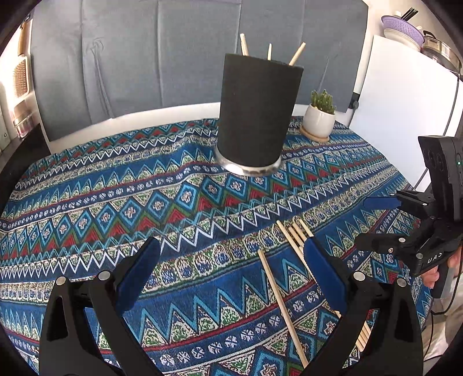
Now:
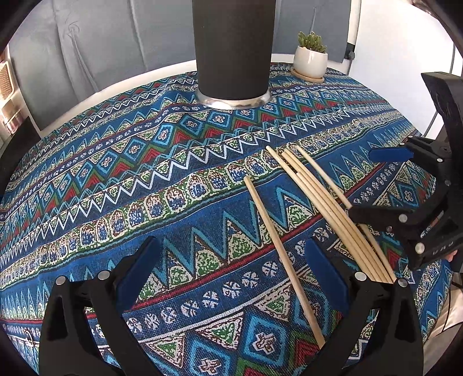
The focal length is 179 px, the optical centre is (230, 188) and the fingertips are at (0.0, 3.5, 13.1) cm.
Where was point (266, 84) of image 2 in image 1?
[279, 151]
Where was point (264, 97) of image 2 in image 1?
[276, 164]
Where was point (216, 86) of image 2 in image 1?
[235, 152]
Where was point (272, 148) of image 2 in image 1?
[281, 222]
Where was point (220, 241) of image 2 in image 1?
[240, 300]
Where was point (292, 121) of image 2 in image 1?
[298, 192]
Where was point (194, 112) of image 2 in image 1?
[213, 174]
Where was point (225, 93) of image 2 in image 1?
[243, 160]
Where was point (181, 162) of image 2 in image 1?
[205, 231]
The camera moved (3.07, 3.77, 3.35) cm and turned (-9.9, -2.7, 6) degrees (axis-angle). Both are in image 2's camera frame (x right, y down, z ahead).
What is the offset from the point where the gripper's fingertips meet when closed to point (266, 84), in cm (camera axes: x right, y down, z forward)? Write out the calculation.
In image 1: (279, 151)
Lens distortion: too large to triangulate
Estimated depth ≈ 22.1 cm
Right of the camera ≈ 5.1 cm
Down from the camera ≈ -14.9 cm
Offset = (right, down, depth) − fingertips = (5.1, -14.9, 22.1) − (0.0, 3.5, 13.1) = (5.1, -18.4, 9.0) cm
Between the fingers? no
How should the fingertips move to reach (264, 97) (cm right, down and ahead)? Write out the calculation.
In image 1: (276, 164)
Lens distortion: too large to triangulate
Estimated depth ≈ 22.9 cm
Right of the camera ≈ 4.9 cm
Down from the camera ≈ -13.1 cm
Offset = (right, down, depth) − fingertips = (4.9, -13.1, 22.9) − (0.0, 3.5, 13.1) = (4.9, -16.6, 9.8) cm
Between the fingers? no
